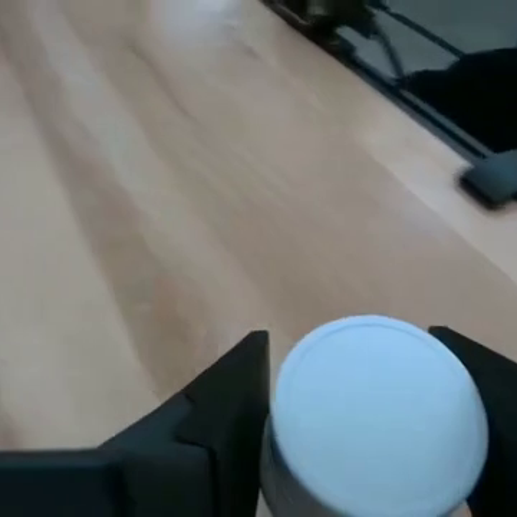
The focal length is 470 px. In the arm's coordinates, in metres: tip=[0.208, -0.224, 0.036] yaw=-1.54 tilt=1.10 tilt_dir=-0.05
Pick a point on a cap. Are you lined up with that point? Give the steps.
Cap: pixel (379, 417)
Spot straight below the gripper: (310, 439)
Offset right in the picture ≈ -0.002 m
Offset up in the picture ≈ -0.029 m (measured in the arm's xy plane; from this camera angle, the point appears above the landing spot)
Picture right, in the arm's axes = (cos(yaw), sin(yaw)) = (cos(-1.54), sin(-1.54)) = (0.031, -1.000)
Picture up, in the arm's axes = (-sin(yaw), cos(yaw)) = (1.000, 0.031)
Move = offset right × picture right + offset up × picture up = -0.002 × (0.031, -1.000) + (-0.029) × (1.000, 0.031) = (-0.029, 0.001) m
Goal = tip + move = (0.208, -0.224) + (-0.029, 0.001) = (0.179, -0.223) m
Length of the move = √((-0.029)² + 0.001²) = 0.029 m
Lined up (within 0.02 m)? 0.029 ≥ 0.02, so no
